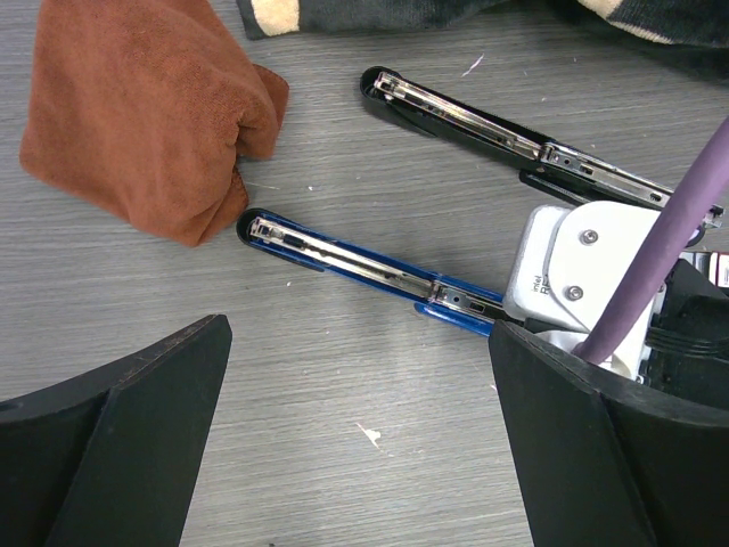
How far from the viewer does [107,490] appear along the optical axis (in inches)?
3.11

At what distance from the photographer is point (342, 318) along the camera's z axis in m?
0.331

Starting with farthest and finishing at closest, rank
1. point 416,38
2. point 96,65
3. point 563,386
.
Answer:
point 416,38, point 96,65, point 563,386

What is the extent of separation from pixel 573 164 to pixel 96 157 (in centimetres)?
32.9

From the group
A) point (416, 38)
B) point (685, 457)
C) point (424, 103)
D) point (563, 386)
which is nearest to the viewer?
point (685, 457)

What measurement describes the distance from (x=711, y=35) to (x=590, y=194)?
0.373 feet

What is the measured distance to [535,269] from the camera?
0.153 metres

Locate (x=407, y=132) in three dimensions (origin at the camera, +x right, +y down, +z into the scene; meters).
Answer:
(0.032, -0.108, 0.340)

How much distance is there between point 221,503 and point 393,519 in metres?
0.126

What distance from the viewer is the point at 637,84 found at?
35.6cm

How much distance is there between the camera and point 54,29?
0.846 ft

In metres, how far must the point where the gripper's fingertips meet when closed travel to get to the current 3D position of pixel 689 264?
0.152

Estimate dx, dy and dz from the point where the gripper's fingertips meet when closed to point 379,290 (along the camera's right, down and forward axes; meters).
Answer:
(0.014, -0.006, 0.184)

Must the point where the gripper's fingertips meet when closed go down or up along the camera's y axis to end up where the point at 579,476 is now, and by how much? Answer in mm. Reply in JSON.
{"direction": "down", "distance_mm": 23}

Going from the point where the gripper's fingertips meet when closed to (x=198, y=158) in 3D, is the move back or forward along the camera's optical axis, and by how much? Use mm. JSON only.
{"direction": "forward", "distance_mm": 103}

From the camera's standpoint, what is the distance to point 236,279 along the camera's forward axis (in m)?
0.326

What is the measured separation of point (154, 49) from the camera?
0.241 m

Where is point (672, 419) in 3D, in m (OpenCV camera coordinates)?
(0.046, 0.021, 0.066)

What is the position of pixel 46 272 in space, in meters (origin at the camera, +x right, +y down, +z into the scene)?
(-0.228, -0.002, 0.316)

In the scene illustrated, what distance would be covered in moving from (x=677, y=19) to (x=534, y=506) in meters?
0.289

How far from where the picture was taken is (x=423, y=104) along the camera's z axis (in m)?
0.318

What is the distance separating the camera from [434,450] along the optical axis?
0.332m

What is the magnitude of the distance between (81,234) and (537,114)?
354mm

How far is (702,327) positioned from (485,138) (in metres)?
0.194

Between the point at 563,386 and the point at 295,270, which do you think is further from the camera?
the point at 295,270

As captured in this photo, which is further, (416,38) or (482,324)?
(416,38)

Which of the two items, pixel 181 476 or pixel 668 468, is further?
pixel 181 476
